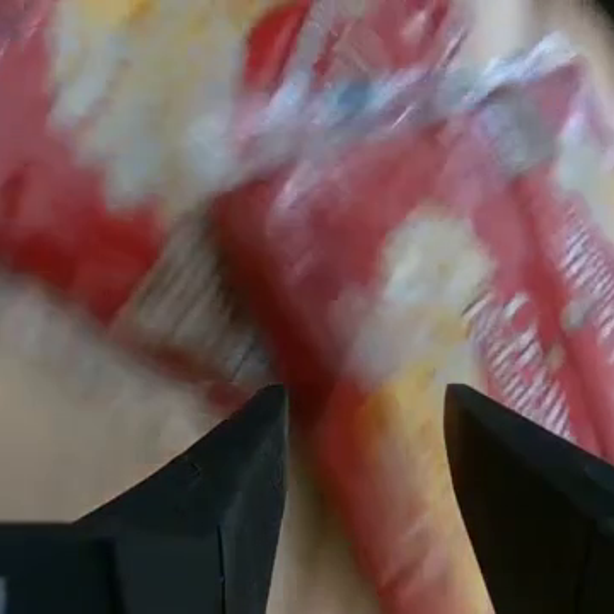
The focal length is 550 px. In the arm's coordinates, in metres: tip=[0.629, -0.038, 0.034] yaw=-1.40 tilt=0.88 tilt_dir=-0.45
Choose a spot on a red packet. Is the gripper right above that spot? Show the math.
Red packet: pixel (495, 324)
Where the gripper would land: (354, 407)
Error right in the picture ~ 0.048 m
Error up in the picture ~ 0.025 m
Picture right, in the arm's axes = (cos(yaw), sin(yaw)) = (cos(-1.40), sin(-1.40)) = (0.170, -0.985)
Picture up, in the arm's axes = (-sin(yaw), cos(yaw)) = (0.985, 0.170)
Move = error right * picture right + error up * picture up = 0.048 * (0.170, -0.985) + 0.025 * (0.985, 0.170) = (0.033, -0.043) m
New position = tip + move = (0.629, -0.038) + (0.033, -0.043) = (0.662, -0.081) m
Length of the move = sqrt(0.033**2 + (-0.043)**2) = 0.054 m
Lined up (within 0.02 m)? 0.054 >= 0.02, so no
